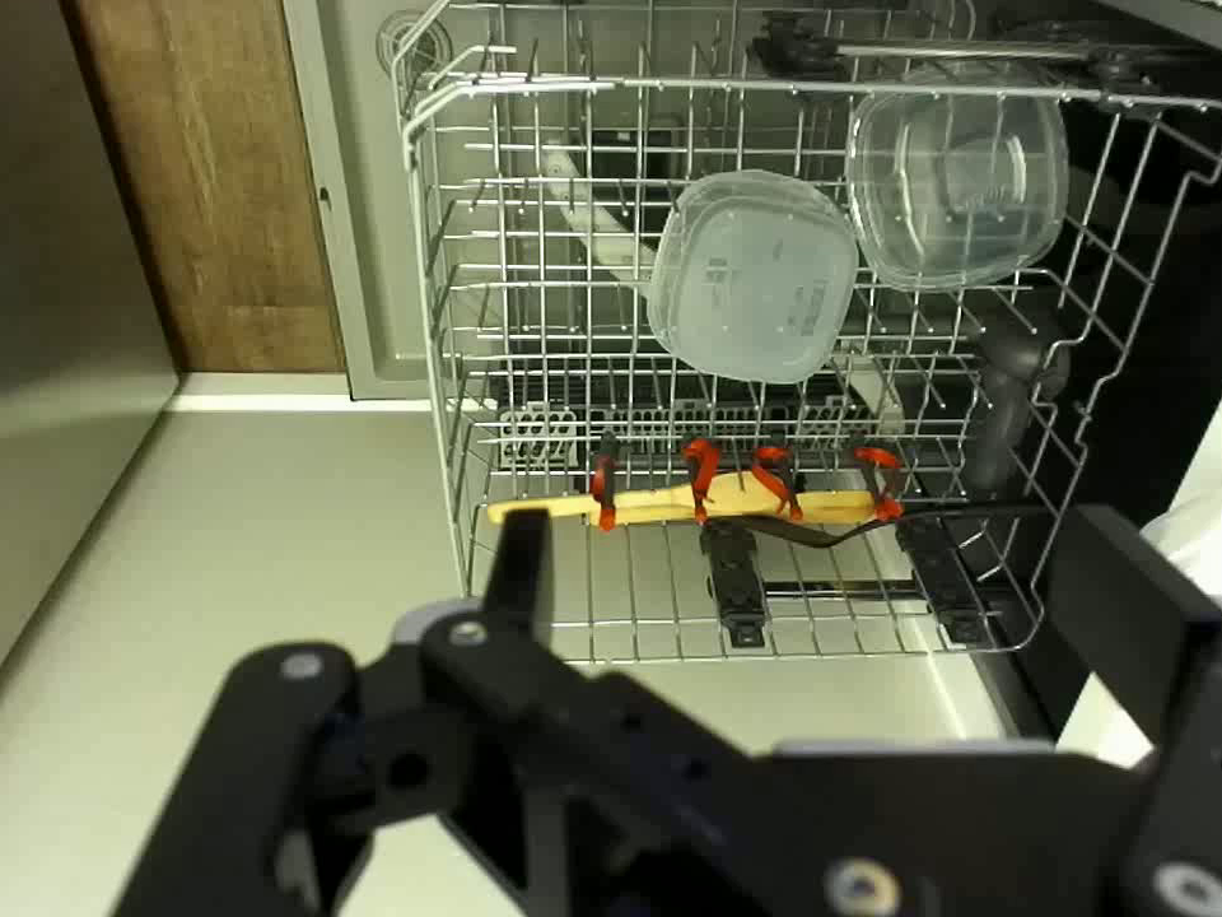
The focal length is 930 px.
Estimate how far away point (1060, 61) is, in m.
0.648
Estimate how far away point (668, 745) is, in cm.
8.8
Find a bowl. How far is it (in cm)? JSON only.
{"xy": [758, 280], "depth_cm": 72.0}
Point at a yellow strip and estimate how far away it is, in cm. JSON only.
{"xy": [738, 493], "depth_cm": 92.2}
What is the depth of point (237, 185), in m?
1.337
